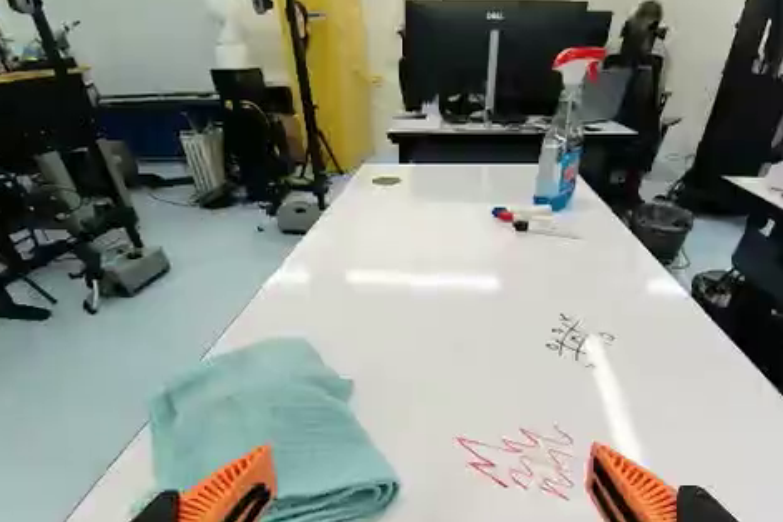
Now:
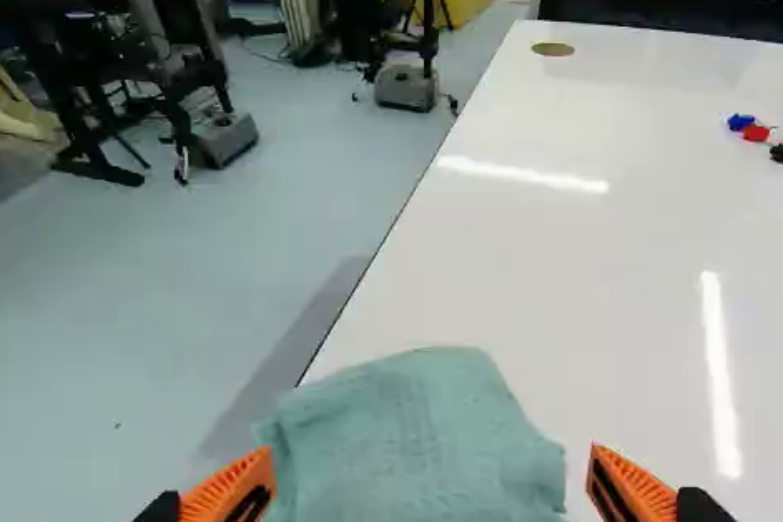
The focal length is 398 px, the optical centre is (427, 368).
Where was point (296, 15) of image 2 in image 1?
[203, 169]
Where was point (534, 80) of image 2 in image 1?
[370, 202]
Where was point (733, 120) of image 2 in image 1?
[494, 210]
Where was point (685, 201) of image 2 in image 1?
[454, 258]
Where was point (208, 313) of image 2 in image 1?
[119, 423]
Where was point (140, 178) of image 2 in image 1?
[46, 312]
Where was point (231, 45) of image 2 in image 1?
[141, 195]
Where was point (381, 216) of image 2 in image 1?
hidden
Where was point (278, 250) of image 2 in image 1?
[191, 358]
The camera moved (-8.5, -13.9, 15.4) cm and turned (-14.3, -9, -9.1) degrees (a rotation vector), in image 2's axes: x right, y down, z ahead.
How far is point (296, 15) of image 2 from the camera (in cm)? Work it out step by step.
Same point in image 1: (203, 169)
Lens distortion: small
With the camera's turn undone = (203, 169) rotated by (14.3, 9, 9.1) degrees = (292, 12)
Disparity in x = 292 - 296 = -4 px, too small to triangulate
Depth ≈ 285.6 cm
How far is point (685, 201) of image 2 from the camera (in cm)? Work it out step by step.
Same point in image 1: (454, 258)
Lens distortion: small
With the camera's turn undone = (454, 258) rotated by (14.3, 9, 9.1) degrees = (553, 148)
Disparity in x = 553 - 685 = -132 px
Pixels from centre = 553 - 427 = 126 px
Depth = (focal length * move right - pixels from centre * move ahead) / disparity = (398 * (-8.5) - 126 * 15.4) / (-132) = (-3383 - 1940.4) / (-132) = -5323.4 / (-132) = 40.3 cm
